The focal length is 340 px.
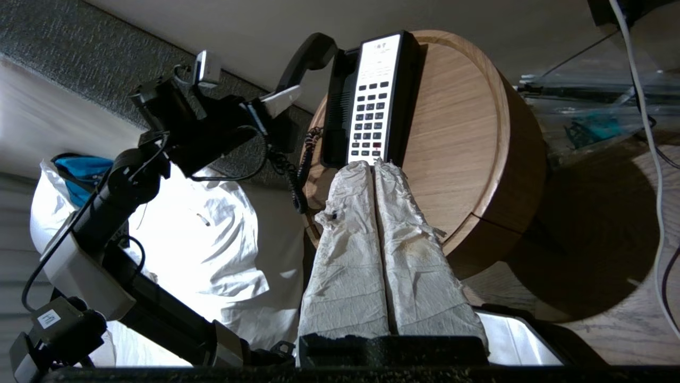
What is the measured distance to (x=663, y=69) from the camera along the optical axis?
27.77 inches

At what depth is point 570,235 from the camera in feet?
2.804

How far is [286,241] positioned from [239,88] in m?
0.437

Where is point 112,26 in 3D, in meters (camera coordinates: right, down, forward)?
(-0.483, -0.352, 0.707)

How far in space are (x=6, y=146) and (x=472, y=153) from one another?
4.175 ft

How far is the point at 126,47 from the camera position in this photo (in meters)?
0.722

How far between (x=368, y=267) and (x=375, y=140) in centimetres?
44.2

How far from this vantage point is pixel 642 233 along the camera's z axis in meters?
0.753

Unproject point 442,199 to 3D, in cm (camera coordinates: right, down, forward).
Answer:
(13.3, 0.7, 45.0)

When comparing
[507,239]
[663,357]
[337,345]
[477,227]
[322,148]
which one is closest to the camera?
[337,345]

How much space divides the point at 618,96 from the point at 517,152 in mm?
516

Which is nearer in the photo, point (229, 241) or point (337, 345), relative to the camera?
point (337, 345)

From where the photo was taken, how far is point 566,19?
60.5 centimetres

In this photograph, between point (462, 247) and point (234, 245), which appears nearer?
point (462, 247)

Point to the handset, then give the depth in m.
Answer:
(307, 55), 0.526 m

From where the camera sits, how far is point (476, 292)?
101.2cm

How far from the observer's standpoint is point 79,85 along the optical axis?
66.6 centimetres

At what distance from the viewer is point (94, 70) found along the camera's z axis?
68.3 centimetres
